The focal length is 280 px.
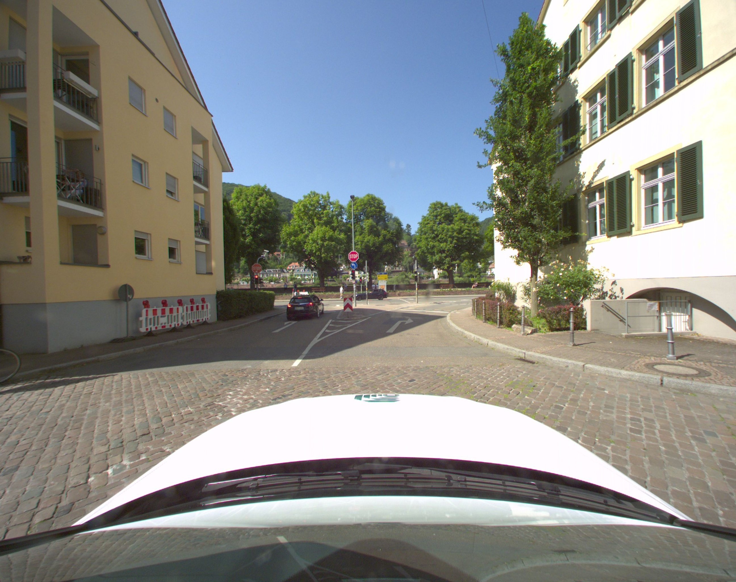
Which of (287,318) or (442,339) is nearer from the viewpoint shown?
(442,339)

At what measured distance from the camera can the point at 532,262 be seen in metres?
10.8

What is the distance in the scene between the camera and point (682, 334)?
720 centimetres

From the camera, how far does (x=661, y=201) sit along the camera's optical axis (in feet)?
25.5

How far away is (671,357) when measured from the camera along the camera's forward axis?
16.9ft

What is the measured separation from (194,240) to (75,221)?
4.79 metres

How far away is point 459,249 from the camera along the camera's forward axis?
50165mm

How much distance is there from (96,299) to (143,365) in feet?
14.4

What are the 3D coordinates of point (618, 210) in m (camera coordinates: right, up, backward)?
(7.81, 2.48, -8.78)

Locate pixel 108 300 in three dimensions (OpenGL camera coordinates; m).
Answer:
(-8.76, -0.38, -9.11)

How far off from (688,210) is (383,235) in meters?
35.8

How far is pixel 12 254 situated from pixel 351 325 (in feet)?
34.5

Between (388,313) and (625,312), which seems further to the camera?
(388,313)

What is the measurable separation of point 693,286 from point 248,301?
1999 centimetres

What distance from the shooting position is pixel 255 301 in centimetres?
1942

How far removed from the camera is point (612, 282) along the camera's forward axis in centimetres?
920

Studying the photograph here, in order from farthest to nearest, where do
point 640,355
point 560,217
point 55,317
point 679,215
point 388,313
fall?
point 388,313 → point 560,217 → point 55,317 → point 679,215 → point 640,355

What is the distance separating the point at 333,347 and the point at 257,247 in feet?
120

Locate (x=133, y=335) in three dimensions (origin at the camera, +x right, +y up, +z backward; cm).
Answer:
(-872, -164, -1001)

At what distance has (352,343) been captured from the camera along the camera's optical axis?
26.8ft

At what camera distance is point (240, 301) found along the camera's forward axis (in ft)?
53.4

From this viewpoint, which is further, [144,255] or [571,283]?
[144,255]

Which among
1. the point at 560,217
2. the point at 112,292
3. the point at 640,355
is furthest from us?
the point at 560,217
